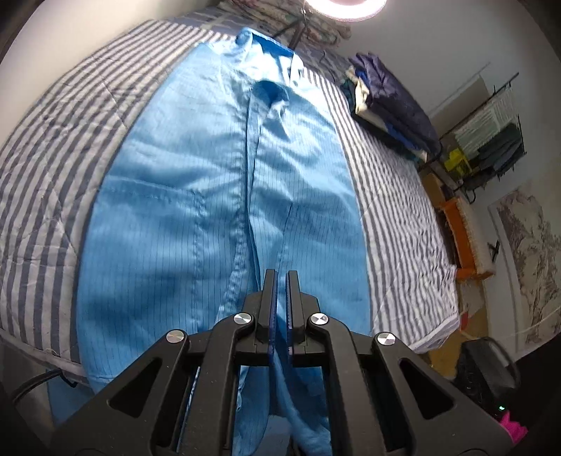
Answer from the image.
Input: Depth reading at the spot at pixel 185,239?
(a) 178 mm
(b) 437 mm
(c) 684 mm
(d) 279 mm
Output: (a) 178 mm
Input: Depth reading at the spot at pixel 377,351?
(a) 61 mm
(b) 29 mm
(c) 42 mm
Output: (a) 61 mm
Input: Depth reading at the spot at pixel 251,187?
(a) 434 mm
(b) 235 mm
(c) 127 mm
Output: (b) 235 mm
